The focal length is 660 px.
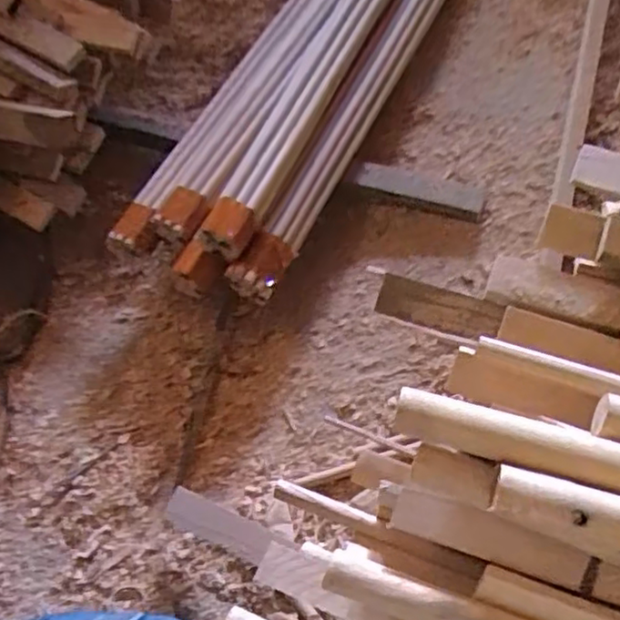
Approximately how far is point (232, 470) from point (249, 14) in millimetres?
661

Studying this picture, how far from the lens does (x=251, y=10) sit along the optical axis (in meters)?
1.01

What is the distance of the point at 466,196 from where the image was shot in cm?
79.0

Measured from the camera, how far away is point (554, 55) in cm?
85.5

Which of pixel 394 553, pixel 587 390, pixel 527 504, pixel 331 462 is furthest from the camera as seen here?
pixel 331 462

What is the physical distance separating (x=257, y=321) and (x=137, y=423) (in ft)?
0.60

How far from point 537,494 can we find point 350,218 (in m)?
0.51

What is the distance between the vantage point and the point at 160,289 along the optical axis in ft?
2.71

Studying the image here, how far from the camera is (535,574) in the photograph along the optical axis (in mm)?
421

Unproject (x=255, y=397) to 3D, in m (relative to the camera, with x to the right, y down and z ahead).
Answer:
(-0.061, 0.103, 0.744)

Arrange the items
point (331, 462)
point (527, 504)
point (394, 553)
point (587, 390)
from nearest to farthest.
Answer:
point (527, 504), point (587, 390), point (394, 553), point (331, 462)

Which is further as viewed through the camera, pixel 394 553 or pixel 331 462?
pixel 331 462

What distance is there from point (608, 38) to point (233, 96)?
462mm

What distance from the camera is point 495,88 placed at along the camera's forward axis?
0.87 meters

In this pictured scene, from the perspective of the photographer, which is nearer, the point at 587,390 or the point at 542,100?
the point at 587,390

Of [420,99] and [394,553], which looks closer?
[394,553]

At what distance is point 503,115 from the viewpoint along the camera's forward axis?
2.786 ft

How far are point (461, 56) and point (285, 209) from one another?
0.35 m

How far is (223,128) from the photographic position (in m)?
0.78

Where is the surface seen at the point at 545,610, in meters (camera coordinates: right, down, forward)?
(0.160, 0.203, 0.412)

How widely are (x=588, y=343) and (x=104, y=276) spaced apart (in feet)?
1.92

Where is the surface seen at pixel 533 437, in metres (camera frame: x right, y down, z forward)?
(0.137, 0.078, 0.388)

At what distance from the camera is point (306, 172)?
2.490 feet
